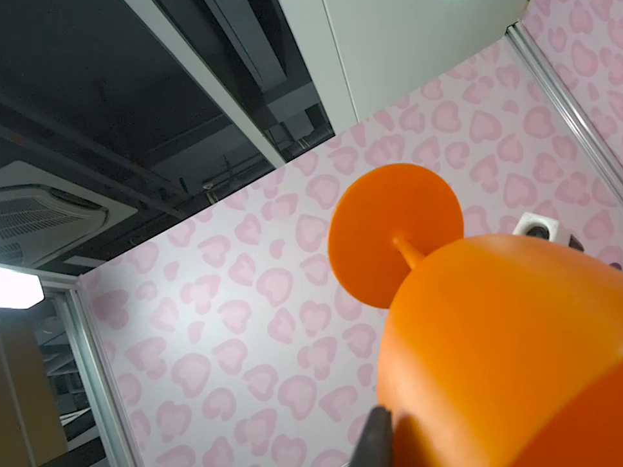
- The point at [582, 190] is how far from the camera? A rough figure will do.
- 79 centimetres
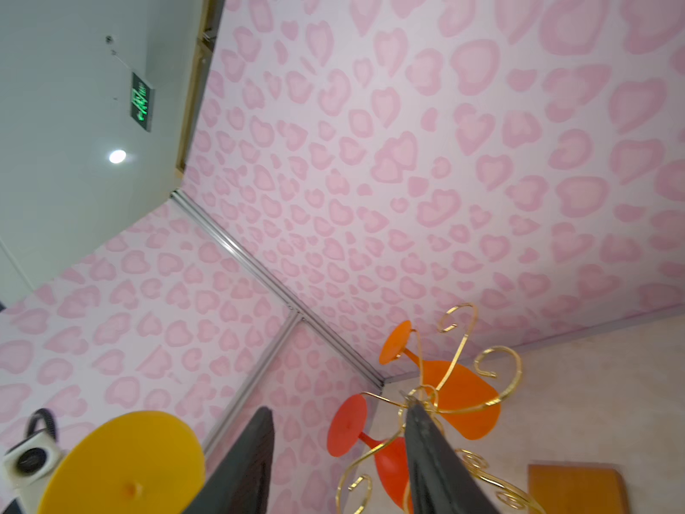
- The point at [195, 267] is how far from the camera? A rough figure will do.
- 90 centimetres
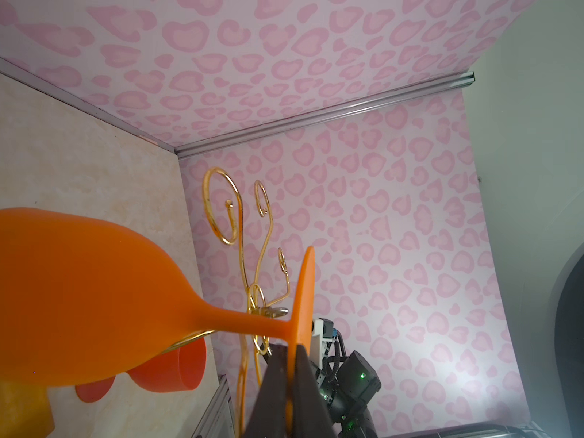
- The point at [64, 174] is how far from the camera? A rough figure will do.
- 40 centimetres
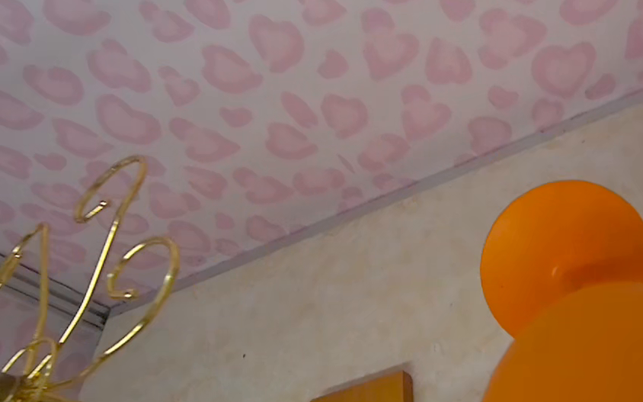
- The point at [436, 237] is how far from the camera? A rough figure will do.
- 61 centimetres
